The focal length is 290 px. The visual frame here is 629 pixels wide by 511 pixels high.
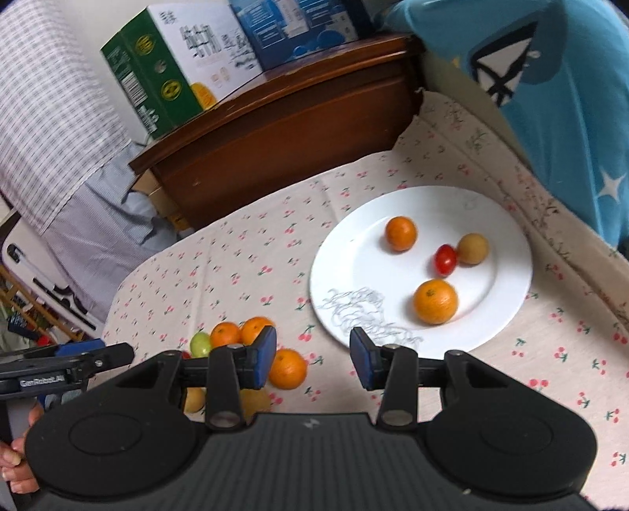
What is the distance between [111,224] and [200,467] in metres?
0.704

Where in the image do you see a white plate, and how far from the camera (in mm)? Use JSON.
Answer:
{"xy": [507, 244], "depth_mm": 212}

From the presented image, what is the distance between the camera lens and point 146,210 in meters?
0.622

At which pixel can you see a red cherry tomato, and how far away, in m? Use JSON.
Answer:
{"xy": [446, 258], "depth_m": 0.221}

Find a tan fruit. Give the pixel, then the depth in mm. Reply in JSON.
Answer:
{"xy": [473, 248], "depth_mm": 212}

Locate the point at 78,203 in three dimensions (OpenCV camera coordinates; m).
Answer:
(-0.540, -0.142, 0.515)

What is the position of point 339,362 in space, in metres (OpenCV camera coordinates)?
(0.023, 0.078, 0.223)

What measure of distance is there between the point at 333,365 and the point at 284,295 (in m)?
0.099

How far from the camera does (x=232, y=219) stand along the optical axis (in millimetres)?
436

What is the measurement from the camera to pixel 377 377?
96 mm

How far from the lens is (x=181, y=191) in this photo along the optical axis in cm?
46.3

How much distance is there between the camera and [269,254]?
13.71 inches

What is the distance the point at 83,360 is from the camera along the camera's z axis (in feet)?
0.529

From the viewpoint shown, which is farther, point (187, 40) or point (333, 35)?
point (333, 35)

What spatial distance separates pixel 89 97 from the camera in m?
0.485

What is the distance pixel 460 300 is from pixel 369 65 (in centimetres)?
30.3

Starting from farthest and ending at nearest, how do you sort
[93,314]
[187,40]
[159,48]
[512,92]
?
[93,314]
[187,40]
[159,48]
[512,92]

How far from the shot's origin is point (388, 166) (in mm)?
376

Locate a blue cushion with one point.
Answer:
(550, 79)

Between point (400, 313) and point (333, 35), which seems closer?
point (400, 313)

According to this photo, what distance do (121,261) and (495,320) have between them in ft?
2.472
